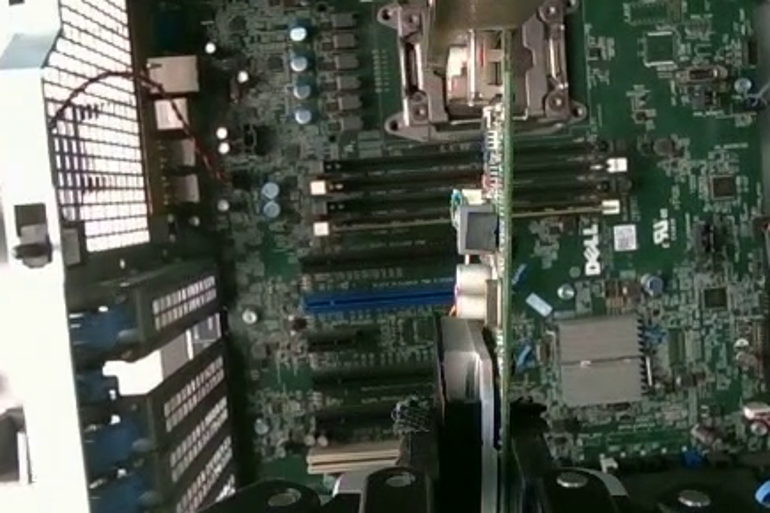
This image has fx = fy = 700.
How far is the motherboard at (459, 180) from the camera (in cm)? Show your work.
Actual size: about 28.5 cm
Endpoints: (211, 200), (758, 157)
Size in pixels = sqrt((758 - 211)^2 + (200 - 157)^2) = 549 px
Distance from the camera = focal length * actual size / size in pixels = 700 * 28.5 / 549 = 36.3 cm
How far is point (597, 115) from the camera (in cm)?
36.0
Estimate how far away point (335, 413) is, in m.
0.364
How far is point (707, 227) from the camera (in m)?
0.355
